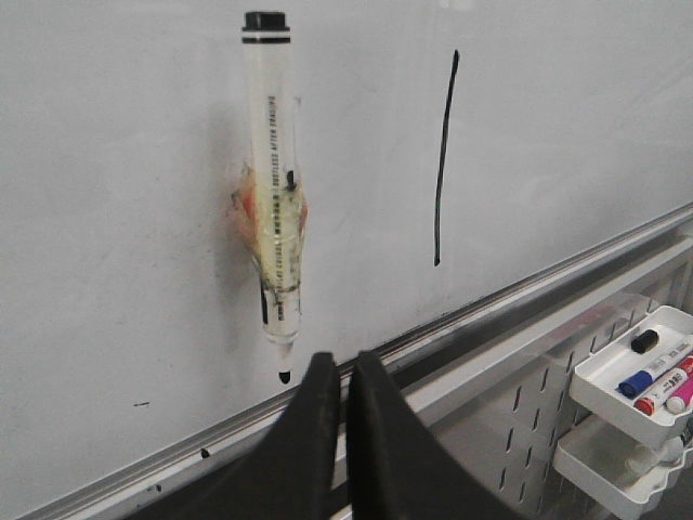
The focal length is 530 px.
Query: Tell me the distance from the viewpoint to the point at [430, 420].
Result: 0.32 m
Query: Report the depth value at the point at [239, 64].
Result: 0.18 m
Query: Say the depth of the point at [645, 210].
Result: 0.48 m
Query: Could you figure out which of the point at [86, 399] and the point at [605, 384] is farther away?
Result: the point at [605, 384]
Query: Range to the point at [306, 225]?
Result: 0.22 m
